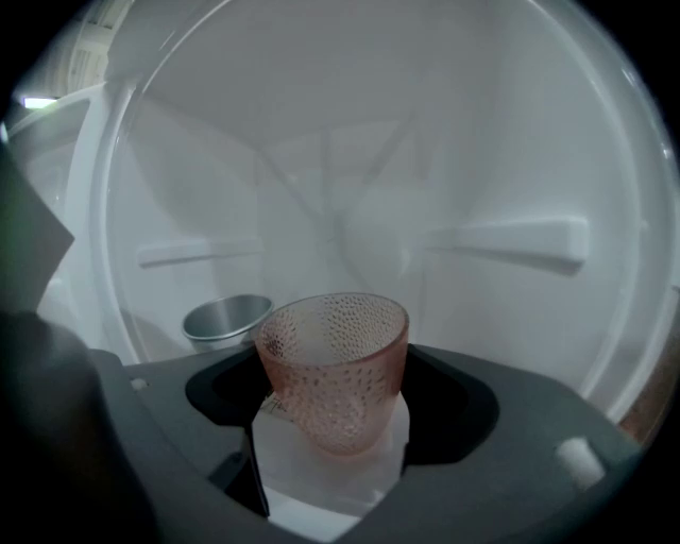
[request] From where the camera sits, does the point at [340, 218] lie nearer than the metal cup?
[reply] No.
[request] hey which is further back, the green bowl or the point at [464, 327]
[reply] No green bowl in view, so I can't say.
